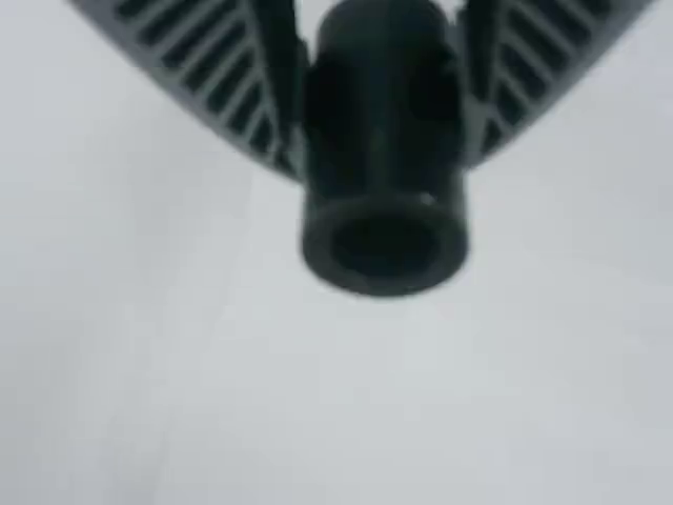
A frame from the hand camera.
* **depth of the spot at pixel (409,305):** 22 centimeters
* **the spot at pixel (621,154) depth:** 20 centimeters
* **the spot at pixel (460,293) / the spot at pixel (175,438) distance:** 16 centimeters
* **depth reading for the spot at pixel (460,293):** 22 centimeters
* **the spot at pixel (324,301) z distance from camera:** 22 centimeters
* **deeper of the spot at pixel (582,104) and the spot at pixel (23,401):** The spot at pixel (23,401)
